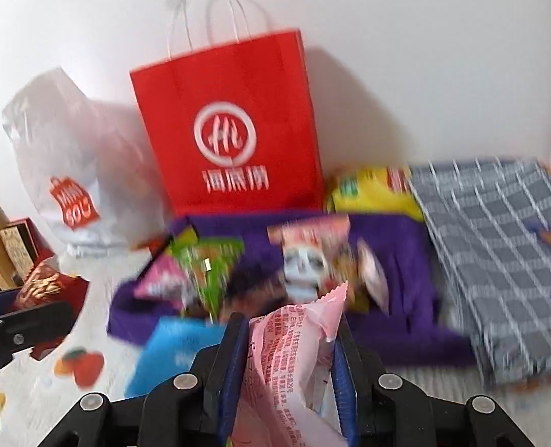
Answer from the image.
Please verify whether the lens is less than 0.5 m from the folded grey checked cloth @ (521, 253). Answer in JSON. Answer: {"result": true}
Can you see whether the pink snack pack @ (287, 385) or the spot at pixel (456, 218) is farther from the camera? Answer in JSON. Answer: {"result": "spot at pixel (456, 218)"}
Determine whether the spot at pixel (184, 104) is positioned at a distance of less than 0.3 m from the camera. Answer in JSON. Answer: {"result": false}
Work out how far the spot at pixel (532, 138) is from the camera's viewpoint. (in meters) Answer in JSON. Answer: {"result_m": 0.402}
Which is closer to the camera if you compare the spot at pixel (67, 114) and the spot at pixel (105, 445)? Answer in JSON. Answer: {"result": "spot at pixel (105, 445)"}
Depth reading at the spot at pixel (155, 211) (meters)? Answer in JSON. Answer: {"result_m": 0.479}
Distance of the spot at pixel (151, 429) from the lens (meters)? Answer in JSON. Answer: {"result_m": 0.055}
